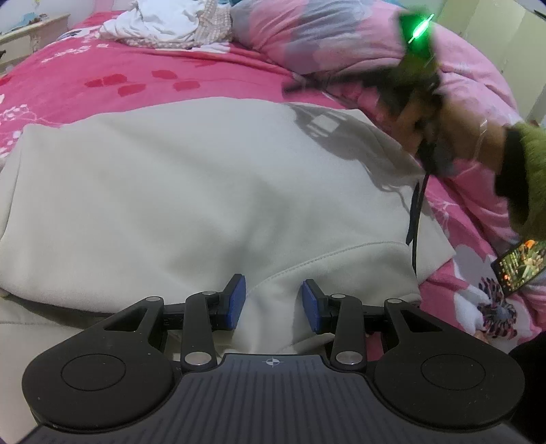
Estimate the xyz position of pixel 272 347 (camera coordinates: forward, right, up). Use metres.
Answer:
(0.128, -0.001, -0.066)

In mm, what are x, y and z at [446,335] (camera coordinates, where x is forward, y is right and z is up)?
(62, 55, -35)

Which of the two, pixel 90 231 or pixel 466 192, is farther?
pixel 466 192

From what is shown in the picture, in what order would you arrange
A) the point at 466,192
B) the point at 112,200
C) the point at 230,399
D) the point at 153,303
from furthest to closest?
the point at 466,192 → the point at 112,200 → the point at 153,303 → the point at 230,399

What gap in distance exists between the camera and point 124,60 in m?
0.38

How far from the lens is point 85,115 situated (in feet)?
0.78

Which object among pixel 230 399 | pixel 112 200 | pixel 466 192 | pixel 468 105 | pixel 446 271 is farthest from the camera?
pixel 466 192

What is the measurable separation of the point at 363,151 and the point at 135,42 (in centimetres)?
62.6

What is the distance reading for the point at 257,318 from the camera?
13.3 centimetres

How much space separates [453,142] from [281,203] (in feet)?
0.67

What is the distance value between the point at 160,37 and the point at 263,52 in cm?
27.6

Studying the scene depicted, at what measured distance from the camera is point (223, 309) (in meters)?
0.10

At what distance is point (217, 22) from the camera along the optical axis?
1.875ft

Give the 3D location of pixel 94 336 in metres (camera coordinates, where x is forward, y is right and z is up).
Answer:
(0.060, -0.057, -0.035)

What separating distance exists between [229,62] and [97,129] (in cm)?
41.8

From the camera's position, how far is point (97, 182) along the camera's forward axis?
145 mm

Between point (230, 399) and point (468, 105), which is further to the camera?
point (468, 105)

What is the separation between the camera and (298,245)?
0.16 meters

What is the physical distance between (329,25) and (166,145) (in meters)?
0.46

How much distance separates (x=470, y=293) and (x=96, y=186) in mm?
386

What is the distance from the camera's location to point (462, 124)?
19.6 cm

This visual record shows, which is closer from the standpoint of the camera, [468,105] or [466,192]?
[468,105]

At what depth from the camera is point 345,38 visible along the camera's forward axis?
1.304ft
